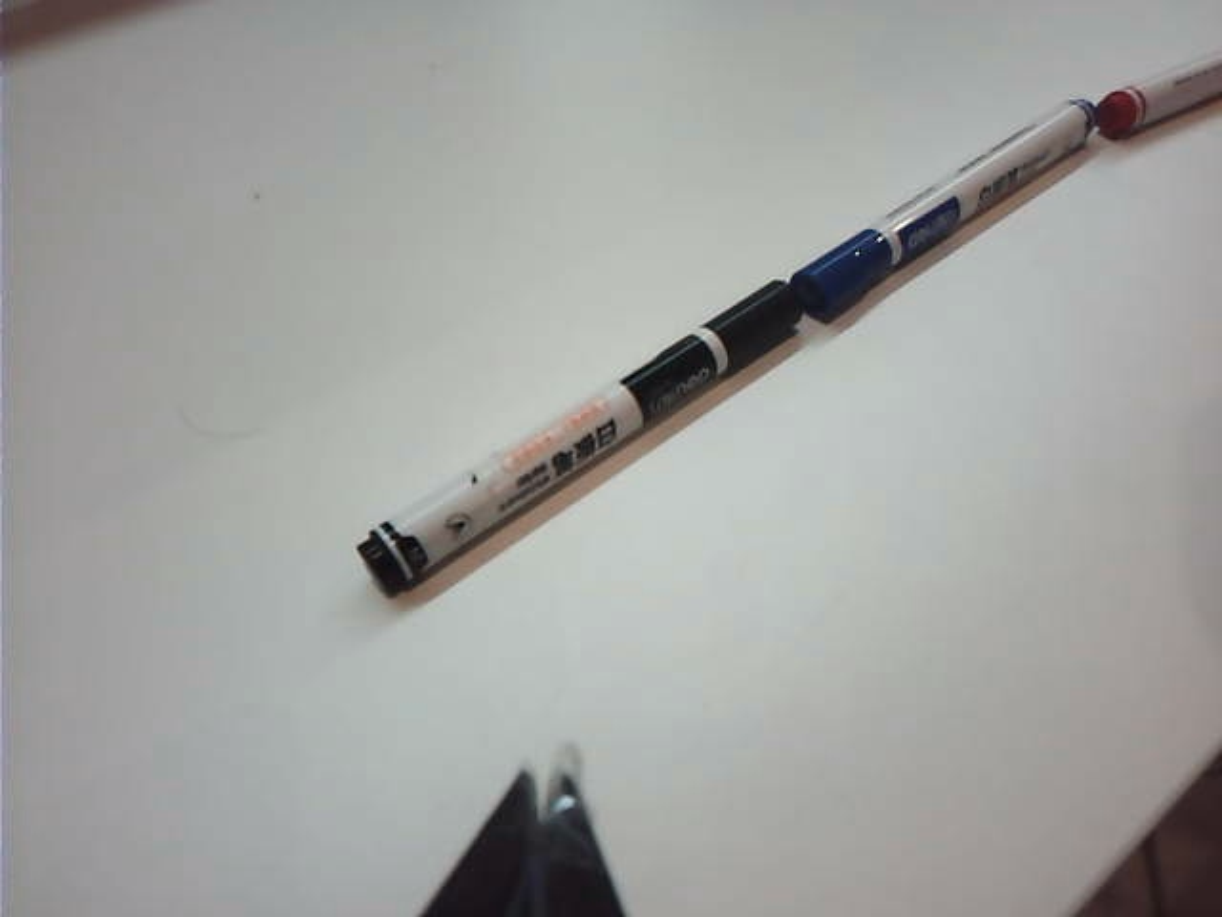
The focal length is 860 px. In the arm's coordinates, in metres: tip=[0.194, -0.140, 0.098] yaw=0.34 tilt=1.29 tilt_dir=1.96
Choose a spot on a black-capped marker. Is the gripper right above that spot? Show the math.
Black-capped marker: at (583, 438)
Spot straight below the gripper: below the picture
Offset right in the picture ≈ -0.014 m
Offset up in the picture ≈ 0.123 m
Picture right, in the arm's axes = (cos(yaw), sin(yaw)) = (cos(0.34), sin(0.34)) = (0.943, 0.333)
Picture up, in the arm's axes = (-sin(yaw), cos(yaw)) = (-0.333, 0.943)
Move = offset right × picture right + offset up × picture up = -0.014 × (0.943, 0.333) + 0.123 × (-0.333, 0.943) = (-0.054, 0.111) m
New position = tip + move = (0.194, -0.140) + (-0.054, 0.111) = (0.140, -0.029) m
Length of the move = √((-0.054)² + 0.111²) = 0.123 m
Lined up (within 0.02 m)? 0.123 ≥ 0.02, so no
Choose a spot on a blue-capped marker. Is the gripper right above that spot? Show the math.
Blue-capped marker: at (948, 193)
Spot straight below the gripper: below the picture
Offset right in the picture ≈ 0.100 m
Offset up in the picture ≈ 0.218 m
Picture right, in the arm's axes = (cos(yaw), sin(yaw)) = (cos(0.34), sin(0.34)) = (0.943, 0.333)
Picture up, in the arm's axes = (-sin(yaw), cos(yaw)) = (-0.333, 0.943)
Move = offset right × picture right + offset up × picture up = 0.100 × (0.943, 0.333) + 0.218 × (-0.333, 0.943) = (0.022, 0.239) m
New position = tip + move = (0.194, -0.140) + (0.022, 0.239) = (0.216, 0.099) m
Length of the move = √(0.022² + 0.239²) = 0.240 m
Lined up (within 0.02 m)? 0.240 ≥ 0.02, so no
